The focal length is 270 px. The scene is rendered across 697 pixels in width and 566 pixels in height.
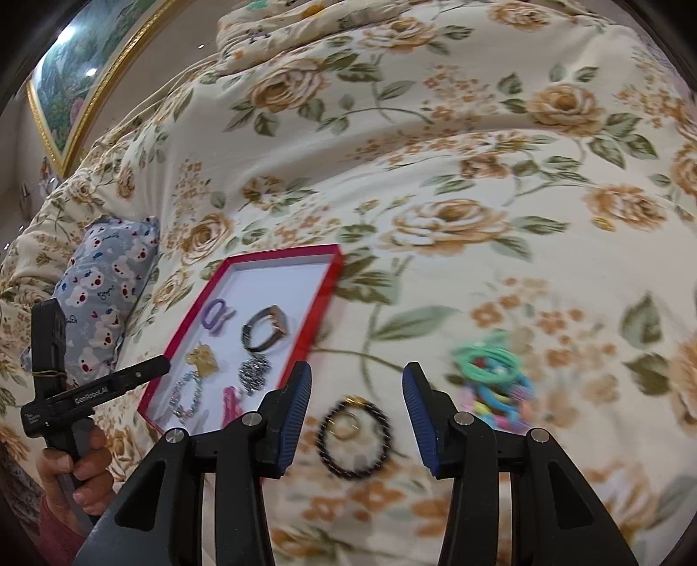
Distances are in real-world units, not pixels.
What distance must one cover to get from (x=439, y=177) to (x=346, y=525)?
0.45 metres

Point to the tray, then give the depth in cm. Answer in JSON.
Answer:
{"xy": [325, 288], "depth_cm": 29.7}

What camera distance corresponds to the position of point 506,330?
0.19m

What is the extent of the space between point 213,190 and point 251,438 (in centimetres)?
62.5

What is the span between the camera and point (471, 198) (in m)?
0.32

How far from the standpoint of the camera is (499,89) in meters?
0.34

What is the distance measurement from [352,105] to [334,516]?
597mm

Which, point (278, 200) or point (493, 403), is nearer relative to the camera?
point (493, 403)

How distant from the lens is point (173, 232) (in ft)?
1.95

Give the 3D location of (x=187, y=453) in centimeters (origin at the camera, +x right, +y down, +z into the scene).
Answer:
(-4.9, 4.6, 5.8)

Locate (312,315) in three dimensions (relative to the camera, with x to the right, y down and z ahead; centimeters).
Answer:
(-4.2, 1.8, 27.3)

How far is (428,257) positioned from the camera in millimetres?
283

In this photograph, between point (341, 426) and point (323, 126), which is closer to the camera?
point (341, 426)

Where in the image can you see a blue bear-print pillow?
(109, 288)

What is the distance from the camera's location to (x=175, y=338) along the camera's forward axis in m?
0.32

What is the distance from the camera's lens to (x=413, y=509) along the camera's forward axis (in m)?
0.12

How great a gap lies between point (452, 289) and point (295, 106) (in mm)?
479

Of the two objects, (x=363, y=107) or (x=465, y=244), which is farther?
(x=363, y=107)

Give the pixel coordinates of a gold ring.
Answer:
(353, 433)

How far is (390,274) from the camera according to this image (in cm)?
29.3
